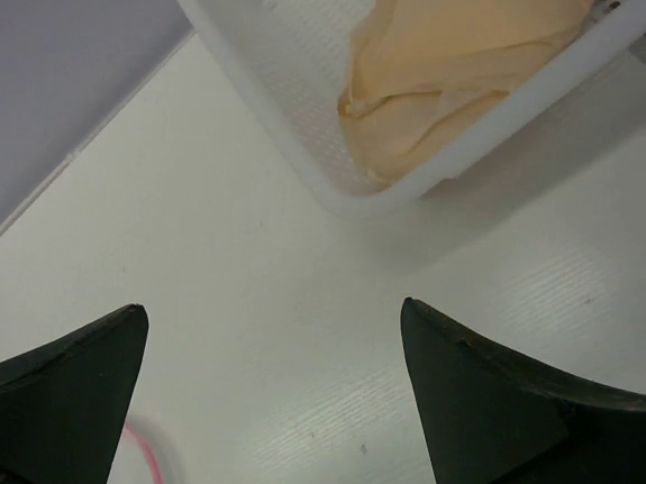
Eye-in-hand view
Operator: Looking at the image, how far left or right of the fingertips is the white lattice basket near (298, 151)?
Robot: 1.2 centimeters right
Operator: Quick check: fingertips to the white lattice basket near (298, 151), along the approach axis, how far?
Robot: 13.7 centimeters
